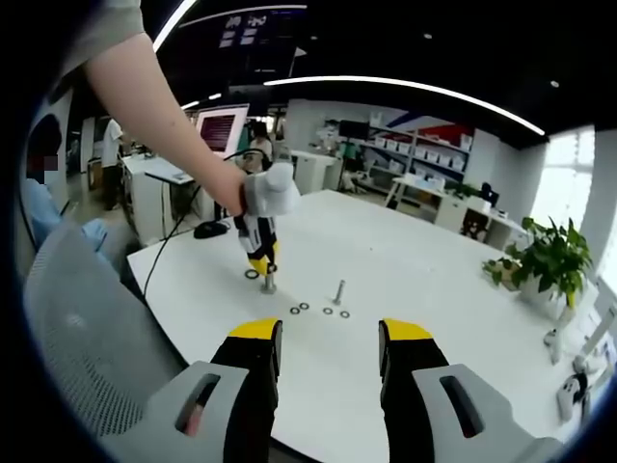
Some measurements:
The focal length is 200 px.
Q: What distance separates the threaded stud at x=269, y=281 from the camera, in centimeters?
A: 39.3
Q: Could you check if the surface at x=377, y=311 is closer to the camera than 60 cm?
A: yes
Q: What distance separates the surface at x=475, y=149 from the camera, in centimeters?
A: 367.7
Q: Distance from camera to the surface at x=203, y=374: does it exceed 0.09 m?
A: no
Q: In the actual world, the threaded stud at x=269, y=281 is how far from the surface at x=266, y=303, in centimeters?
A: 4.6
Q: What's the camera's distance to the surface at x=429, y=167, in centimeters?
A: 443.1
